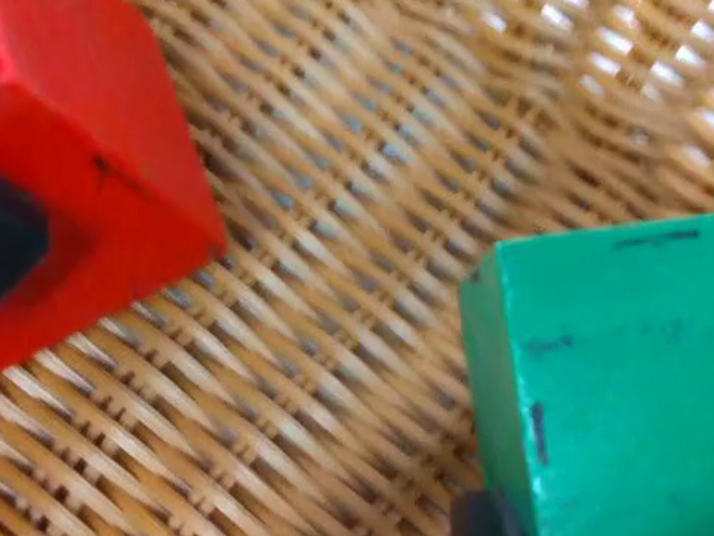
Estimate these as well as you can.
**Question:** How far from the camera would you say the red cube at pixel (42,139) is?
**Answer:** Approximately 9.8 centimetres

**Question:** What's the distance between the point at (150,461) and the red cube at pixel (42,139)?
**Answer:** Approximately 7.4 centimetres

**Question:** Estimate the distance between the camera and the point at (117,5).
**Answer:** Approximately 14.1 centimetres

